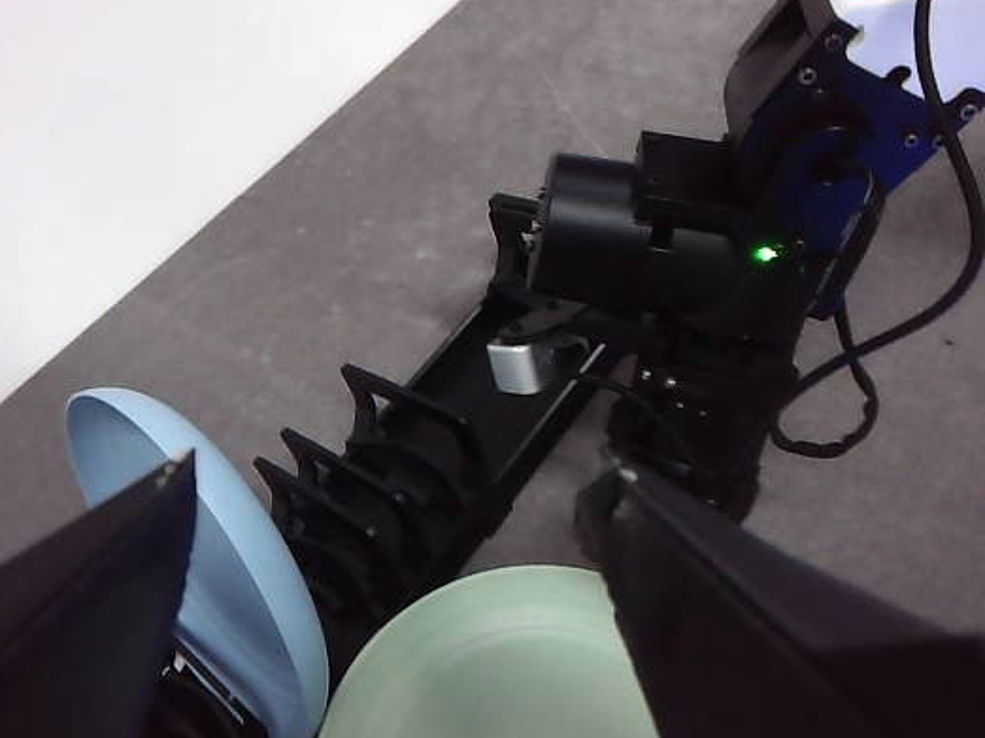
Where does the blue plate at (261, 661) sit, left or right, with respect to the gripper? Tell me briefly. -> Left, no doubt.
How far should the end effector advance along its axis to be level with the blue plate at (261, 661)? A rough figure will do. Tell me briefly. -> Approx. 0.24 metres.
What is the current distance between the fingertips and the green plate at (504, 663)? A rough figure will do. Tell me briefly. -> 0.35 metres away.
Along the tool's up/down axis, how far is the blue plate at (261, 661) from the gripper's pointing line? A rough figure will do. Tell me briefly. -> You need 0.26 metres down.
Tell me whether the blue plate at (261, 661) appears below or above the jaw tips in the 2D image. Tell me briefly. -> The blue plate at (261, 661) appears below the jaw tips in the 2D image.
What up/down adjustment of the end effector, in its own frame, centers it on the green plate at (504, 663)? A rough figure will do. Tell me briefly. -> Move 0.25 metres down.
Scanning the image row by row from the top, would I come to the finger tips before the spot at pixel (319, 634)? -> Yes.
